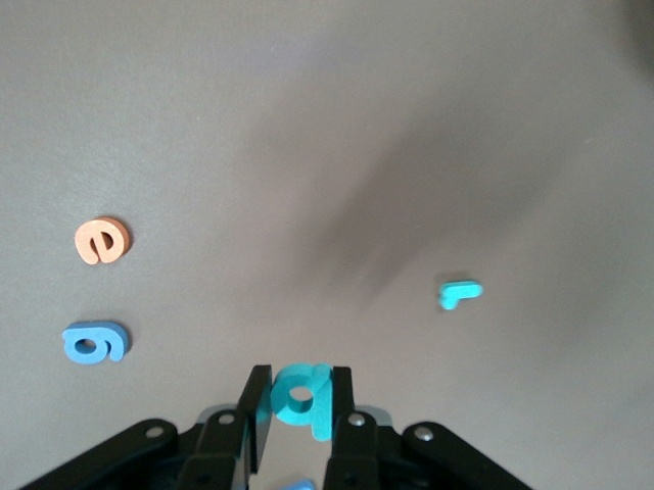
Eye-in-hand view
How far away does the surface at x=302, y=340 sit from the point where this was shot?
=> 26.1 centimetres.
How far away does the surface at x=409, y=57 sit from the point where this was shot?
=> 22.6 centimetres.
How far away does the surface at x=355, y=408 sit from the point where this was shot?
=> 12.5 centimetres.
How far away does the surface at x=277, y=306 sit from the point where this was shot?
=> 25.2 centimetres.
How far away does the surface at x=226, y=69 sit from the point where this was shot?
=> 21.3 centimetres.
How far away does the surface at x=96, y=463 sit from the point where this was shot?
=> 9.5 centimetres.
Along the viewing direction, how far away is the surface at x=501, y=453?
=> 31.4 centimetres.
What's the as-the-crow-flies distance from the surface at x=501, y=453 to the surface at x=302, y=340?
=> 19.4 centimetres.
